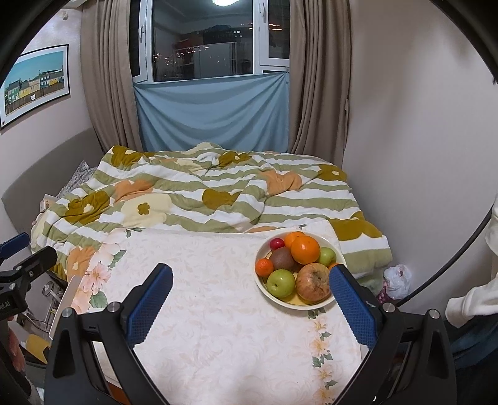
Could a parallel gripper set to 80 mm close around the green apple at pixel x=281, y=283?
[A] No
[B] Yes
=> [B]
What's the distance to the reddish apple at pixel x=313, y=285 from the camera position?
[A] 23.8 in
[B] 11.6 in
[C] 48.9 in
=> [B]
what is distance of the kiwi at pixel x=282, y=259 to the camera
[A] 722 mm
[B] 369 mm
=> [B]
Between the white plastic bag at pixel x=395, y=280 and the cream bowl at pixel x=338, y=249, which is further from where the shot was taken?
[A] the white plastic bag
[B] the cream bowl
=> [A]
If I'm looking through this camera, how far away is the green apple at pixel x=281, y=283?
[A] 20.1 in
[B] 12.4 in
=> [B]
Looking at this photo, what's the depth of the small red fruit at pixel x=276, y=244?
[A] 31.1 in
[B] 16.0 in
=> [B]
